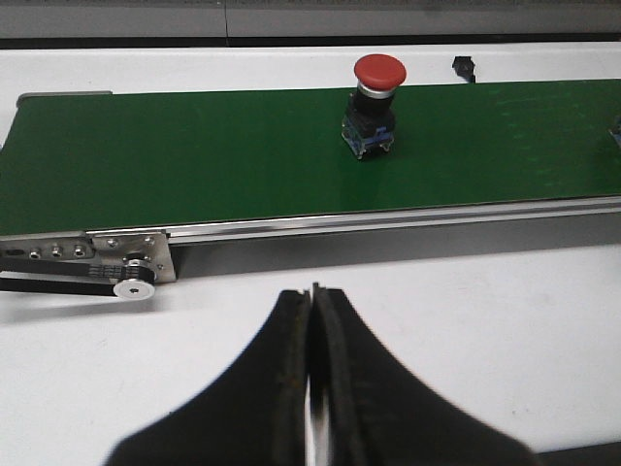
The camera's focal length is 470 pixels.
Out of the surface at (460, 329) and the surface at (340, 379), closest to the camera is the surface at (340, 379).
Out of the surface at (372, 374) and the surface at (175, 43), closest to the camera is the surface at (372, 374).
Out of the surface at (599, 54) and the surface at (205, 290), closest to the camera is the surface at (205, 290).
A string stretched from the surface at (290, 282) to the surface at (460, 329) would measure 140 mm.
The camera is separated from the surface at (290, 282) by 396 mm.
As the crow flies, the surface at (599, 54) to the surface at (175, 43) is 554 mm.
